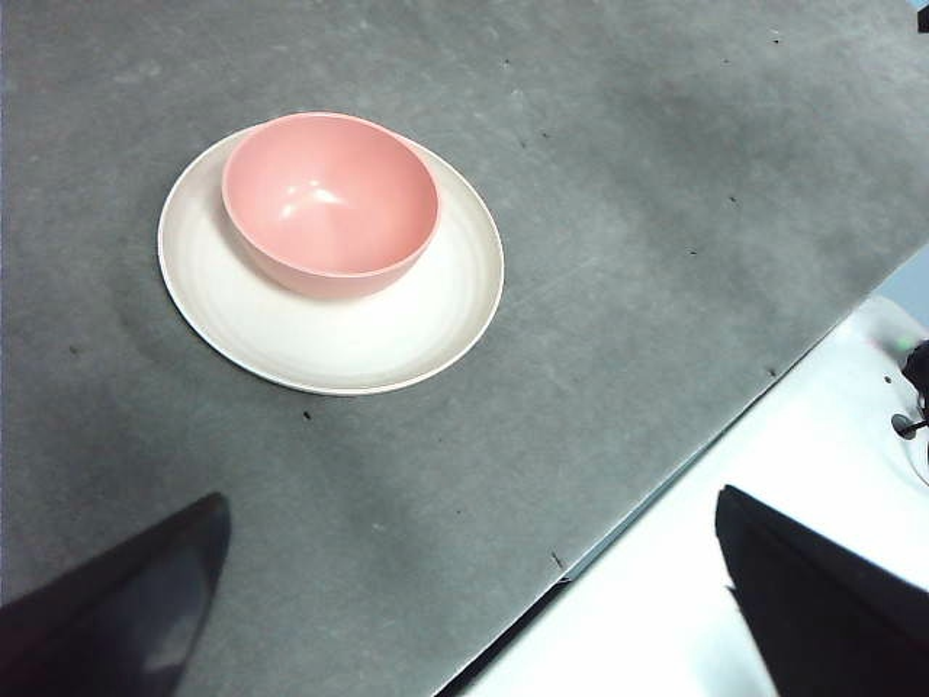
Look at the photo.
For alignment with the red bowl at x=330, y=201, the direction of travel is left.
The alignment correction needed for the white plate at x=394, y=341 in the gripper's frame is 2.0 in left and 2.5 in down.
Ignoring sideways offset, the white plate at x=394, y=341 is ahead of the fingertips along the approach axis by 10.5 in.
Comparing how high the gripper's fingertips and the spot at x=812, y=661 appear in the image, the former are higher.
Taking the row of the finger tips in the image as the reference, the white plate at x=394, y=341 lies above it.
